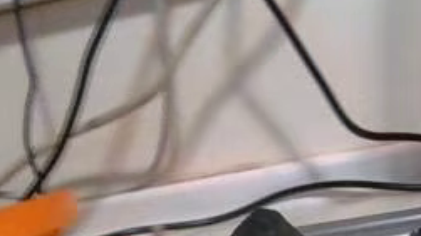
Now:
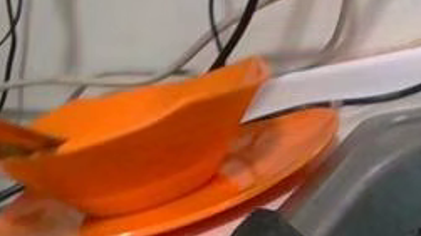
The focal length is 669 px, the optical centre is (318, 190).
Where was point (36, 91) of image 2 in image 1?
out of view
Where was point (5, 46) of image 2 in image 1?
out of view
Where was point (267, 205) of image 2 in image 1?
out of view
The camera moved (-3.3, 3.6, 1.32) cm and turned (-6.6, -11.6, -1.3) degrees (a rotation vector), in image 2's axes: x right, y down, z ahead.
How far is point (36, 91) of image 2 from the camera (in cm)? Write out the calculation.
Same point in image 1: out of view, so can't triangulate
Estimated depth ≈ 66.3 cm
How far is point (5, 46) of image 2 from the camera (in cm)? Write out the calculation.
Same point in image 1: out of view, so can't triangulate
Estimated depth ≈ 65.6 cm
